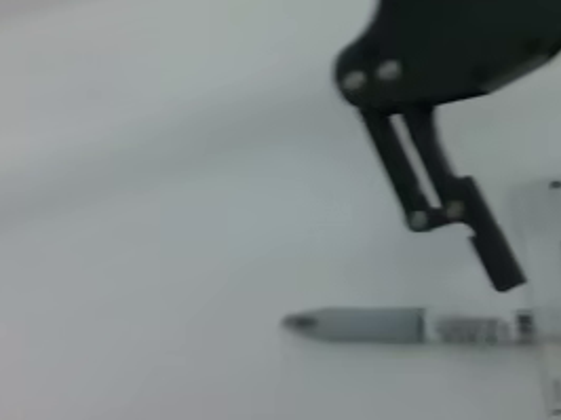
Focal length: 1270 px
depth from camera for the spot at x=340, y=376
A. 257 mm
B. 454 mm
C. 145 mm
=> B
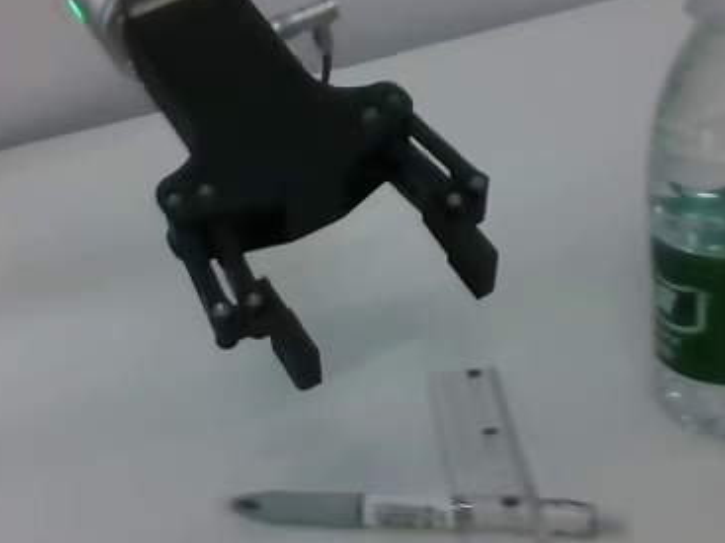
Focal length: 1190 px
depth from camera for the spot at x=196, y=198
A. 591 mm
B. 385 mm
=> B
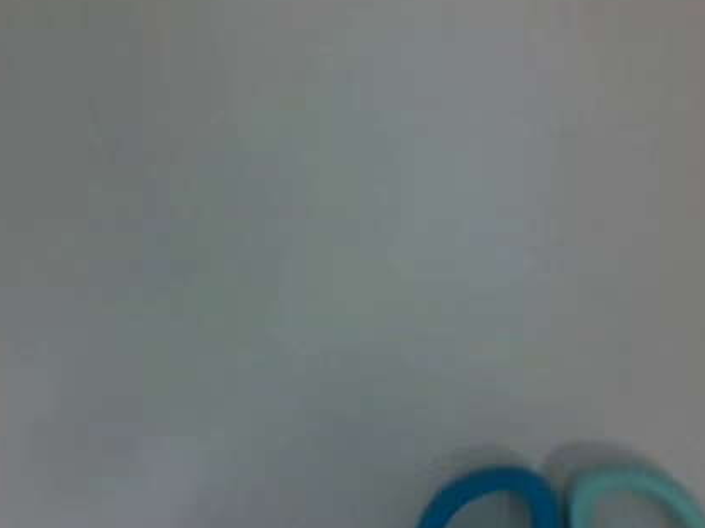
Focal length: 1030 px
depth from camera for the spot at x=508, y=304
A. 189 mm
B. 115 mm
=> A
